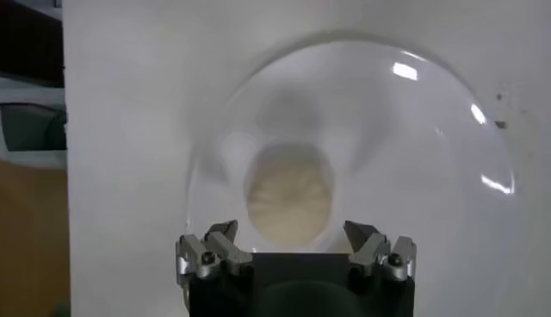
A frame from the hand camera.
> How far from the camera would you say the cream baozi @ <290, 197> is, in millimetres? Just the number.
277
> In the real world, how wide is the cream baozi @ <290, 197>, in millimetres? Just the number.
81
